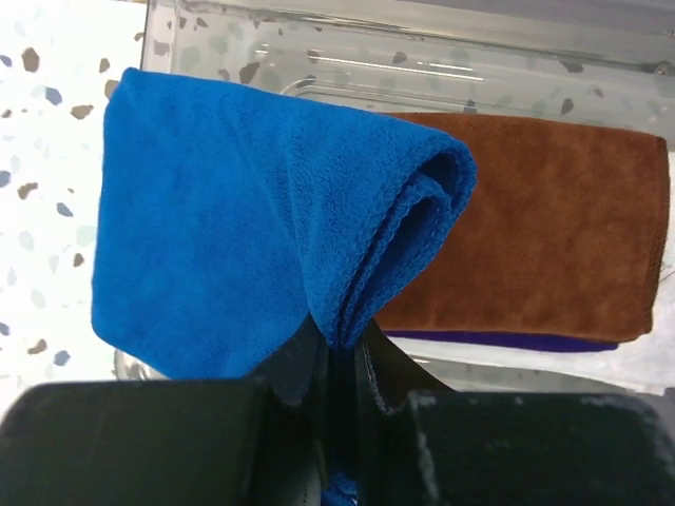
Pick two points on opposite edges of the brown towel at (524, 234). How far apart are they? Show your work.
Real span ≈ 14.1 cm
Opposite edges: (518, 331), (532, 119)
Span in pixels = √((532 - 518)² + (331 - 119)²) = 212 px
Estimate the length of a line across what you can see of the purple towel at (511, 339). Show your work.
Real span ≈ 14.3 cm
Opposite edges: (414, 331), (614, 349)
Span in pixels = √((614 - 414)² + (349 - 331)²) = 201 px
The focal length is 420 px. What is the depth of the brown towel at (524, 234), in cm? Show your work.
Distance = focal length · real span / span in pixels = 420 · 14.1 / 212 = 27.9 cm
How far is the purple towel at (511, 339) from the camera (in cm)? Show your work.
Distance = focal length · real span / span in pixels = 420 · 14.3 / 201 = 29.9 cm
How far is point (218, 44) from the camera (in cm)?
32.3
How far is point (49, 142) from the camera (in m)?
0.335
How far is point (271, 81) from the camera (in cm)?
32.3
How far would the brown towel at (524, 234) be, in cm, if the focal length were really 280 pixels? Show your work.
Distance = focal length · real span / span in pixels = 280 · 14.1 / 212 = 18.6 cm
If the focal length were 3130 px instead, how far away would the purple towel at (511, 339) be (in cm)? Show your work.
Distance = focal length · real span / span in pixels = 3130 · 14.3 / 201 = 222.7 cm
